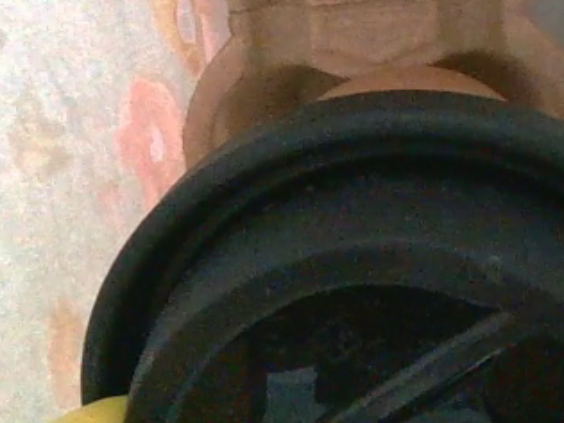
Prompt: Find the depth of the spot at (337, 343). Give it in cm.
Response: It's roughly 7.5 cm from the lens.

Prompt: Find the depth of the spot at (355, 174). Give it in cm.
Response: It's roughly 7.7 cm from the lens.

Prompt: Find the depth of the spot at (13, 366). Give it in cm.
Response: It's roughly 12.6 cm from the lens.

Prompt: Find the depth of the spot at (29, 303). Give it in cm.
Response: It's roughly 13.0 cm from the lens.

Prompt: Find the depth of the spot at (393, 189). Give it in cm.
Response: It's roughly 7.4 cm from the lens.

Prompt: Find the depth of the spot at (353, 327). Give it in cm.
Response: It's roughly 7.4 cm from the lens.

